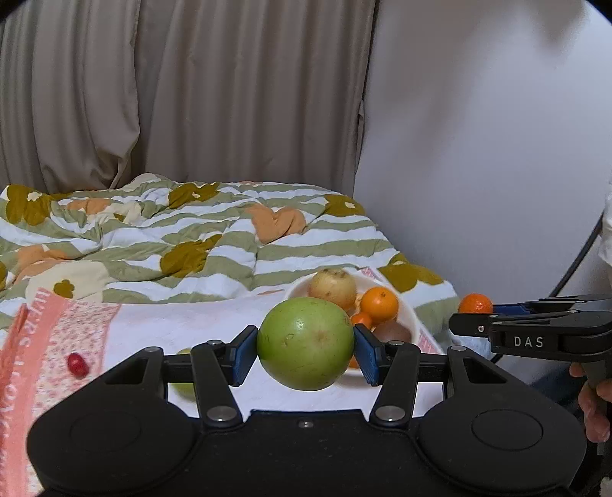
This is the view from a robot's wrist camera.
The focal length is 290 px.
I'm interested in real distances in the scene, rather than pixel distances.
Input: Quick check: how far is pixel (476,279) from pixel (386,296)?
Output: It comes to 23.8 inches.
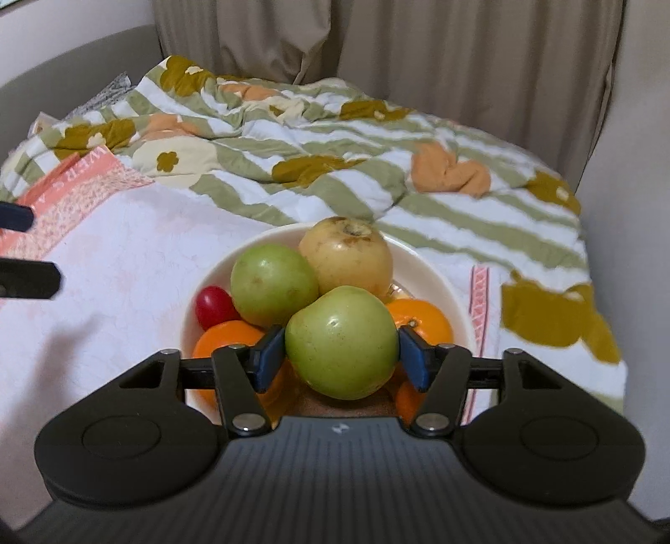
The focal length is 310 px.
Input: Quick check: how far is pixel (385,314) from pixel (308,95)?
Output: It comes to 43.5 inches.
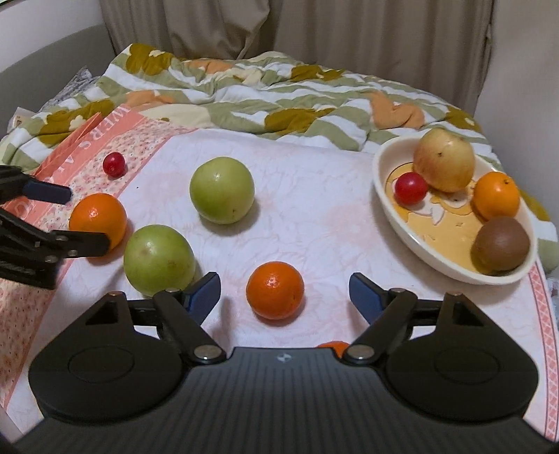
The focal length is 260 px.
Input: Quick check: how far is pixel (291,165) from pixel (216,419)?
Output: It comes to 10.2 inches.
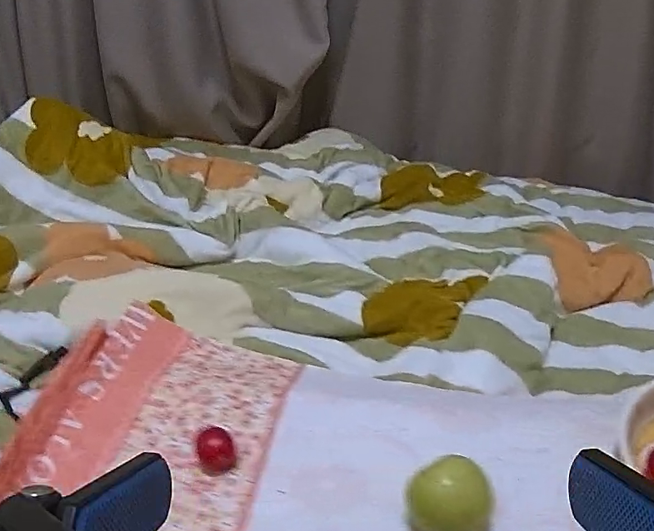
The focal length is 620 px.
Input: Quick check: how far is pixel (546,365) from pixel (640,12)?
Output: It comes to 37.3 inches.
